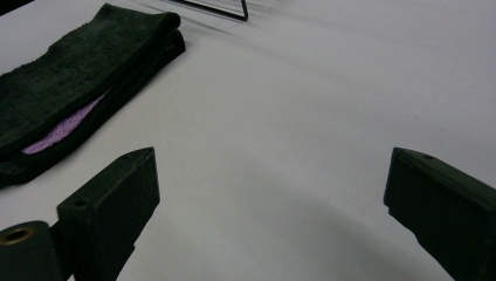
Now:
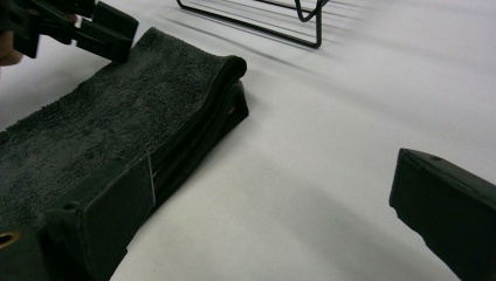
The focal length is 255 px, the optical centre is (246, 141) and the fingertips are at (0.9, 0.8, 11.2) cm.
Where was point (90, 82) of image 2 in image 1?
[58, 42]
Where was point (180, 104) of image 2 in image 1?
[129, 44]
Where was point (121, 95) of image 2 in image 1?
[84, 47]
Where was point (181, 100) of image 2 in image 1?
[129, 41]
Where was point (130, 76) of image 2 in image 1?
[91, 35]
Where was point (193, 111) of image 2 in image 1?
[139, 46]
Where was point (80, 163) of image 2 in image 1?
[54, 87]
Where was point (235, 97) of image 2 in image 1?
[174, 38]
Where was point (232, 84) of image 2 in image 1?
[171, 30]
